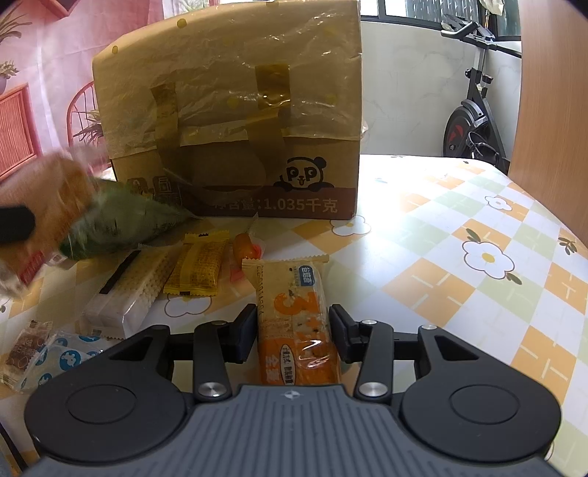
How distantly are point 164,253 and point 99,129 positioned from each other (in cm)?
104.0

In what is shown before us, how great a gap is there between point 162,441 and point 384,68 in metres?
1.77

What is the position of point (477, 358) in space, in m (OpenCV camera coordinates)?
(0.053, 0.033, 0.061)

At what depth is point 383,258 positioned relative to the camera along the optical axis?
0.727 feet

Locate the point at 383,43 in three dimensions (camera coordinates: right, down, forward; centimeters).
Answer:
(53.1, -117.9, 123.8)

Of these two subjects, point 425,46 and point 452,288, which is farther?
point 425,46

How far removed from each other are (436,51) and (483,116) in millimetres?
628

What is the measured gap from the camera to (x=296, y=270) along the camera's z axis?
0.466 feet

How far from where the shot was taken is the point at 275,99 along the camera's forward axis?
8.48 inches

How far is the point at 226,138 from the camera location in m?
0.24

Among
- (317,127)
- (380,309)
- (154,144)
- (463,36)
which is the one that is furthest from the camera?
(463,36)

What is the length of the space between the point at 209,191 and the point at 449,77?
171.7 cm

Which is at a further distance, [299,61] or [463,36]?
[463,36]

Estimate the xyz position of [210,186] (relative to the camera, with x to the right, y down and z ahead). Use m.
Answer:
(-0.087, -0.060, 0.275)

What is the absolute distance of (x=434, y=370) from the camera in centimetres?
5.9

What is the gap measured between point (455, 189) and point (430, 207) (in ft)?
0.28

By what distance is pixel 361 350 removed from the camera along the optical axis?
9.4 cm

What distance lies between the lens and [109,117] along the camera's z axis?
24.7 cm

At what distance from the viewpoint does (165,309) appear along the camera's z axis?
190mm

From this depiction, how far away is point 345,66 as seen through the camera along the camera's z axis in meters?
0.19

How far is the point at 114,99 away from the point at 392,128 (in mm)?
1634

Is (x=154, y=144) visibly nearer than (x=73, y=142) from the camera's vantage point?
Yes

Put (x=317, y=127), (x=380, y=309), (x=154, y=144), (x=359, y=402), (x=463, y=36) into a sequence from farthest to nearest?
(x=463, y=36) → (x=154, y=144) → (x=317, y=127) → (x=380, y=309) → (x=359, y=402)
